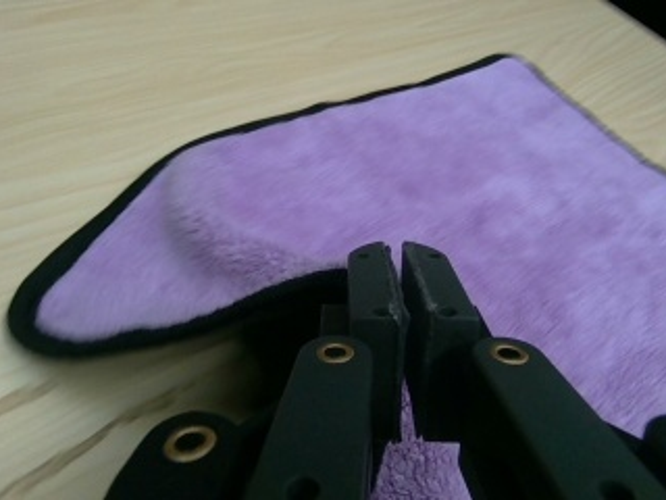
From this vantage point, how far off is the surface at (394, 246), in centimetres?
21.7 cm
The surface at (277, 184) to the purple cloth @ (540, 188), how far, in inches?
6.3 in
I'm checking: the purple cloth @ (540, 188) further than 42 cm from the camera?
nope
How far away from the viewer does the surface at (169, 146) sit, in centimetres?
22.3 cm
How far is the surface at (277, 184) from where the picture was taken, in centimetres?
22.2 cm
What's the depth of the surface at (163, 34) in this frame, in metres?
0.275 m
